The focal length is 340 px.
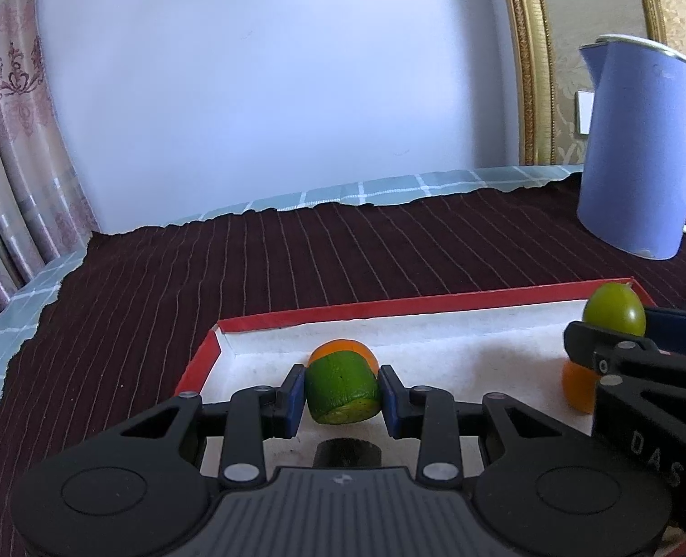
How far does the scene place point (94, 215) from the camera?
0.88 m

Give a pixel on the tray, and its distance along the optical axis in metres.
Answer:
(300, 317), 0.223 metres

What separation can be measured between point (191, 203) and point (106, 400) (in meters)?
0.72

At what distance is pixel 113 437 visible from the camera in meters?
0.06

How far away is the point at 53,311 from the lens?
36.5 cm

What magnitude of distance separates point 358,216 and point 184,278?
0.723ft

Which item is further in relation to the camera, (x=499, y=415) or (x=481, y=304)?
(x=481, y=304)

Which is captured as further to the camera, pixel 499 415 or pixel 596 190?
pixel 596 190

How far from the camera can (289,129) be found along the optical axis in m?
0.71

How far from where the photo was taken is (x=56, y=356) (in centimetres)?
27.8

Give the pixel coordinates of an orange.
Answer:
[343, 345]

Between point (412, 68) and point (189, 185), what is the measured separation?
2.024ft

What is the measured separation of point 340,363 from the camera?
0.14 metres

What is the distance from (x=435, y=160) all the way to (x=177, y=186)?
657 mm

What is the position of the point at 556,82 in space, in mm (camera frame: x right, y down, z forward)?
(409, -383, 478)

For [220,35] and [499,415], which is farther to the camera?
[220,35]

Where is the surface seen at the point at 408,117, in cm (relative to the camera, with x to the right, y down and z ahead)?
(14.1, -34.8, 66.8)

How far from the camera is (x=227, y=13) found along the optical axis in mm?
551

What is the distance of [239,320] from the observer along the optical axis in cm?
22.4
